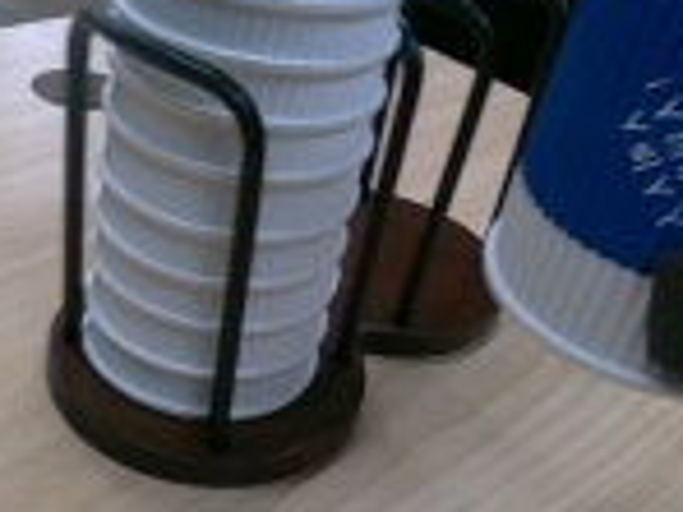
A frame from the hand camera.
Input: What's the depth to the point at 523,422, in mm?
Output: 357 millimeters
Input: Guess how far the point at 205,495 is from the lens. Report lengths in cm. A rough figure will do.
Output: 29 centimeters
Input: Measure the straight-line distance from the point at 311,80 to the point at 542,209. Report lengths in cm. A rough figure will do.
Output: 8 centimeters
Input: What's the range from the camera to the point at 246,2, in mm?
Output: 237 millimeters
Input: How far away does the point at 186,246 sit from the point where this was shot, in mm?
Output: 275 millimeters
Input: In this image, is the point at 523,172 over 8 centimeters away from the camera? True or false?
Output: true
